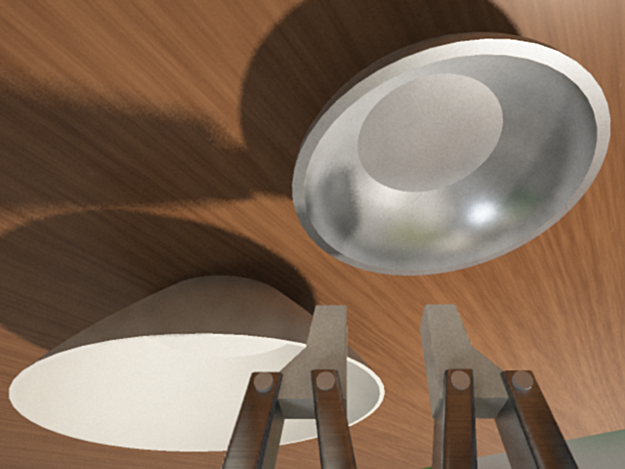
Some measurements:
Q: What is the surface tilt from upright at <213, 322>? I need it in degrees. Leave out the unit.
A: 33
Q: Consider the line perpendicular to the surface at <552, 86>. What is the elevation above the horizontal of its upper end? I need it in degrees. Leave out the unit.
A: 37
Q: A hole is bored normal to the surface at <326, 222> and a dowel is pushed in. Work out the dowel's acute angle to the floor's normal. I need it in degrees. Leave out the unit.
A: 66
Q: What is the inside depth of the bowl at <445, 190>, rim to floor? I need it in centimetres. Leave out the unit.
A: 2.3
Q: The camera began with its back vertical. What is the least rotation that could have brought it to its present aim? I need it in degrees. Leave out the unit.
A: 39
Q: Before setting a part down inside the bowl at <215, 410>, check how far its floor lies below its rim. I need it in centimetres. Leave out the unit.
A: 4.2
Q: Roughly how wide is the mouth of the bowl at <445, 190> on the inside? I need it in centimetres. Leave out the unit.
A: 8.3
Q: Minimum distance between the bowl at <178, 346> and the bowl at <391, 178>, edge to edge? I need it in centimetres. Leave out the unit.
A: 2.9
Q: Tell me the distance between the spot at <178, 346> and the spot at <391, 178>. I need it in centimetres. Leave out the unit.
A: 15.7
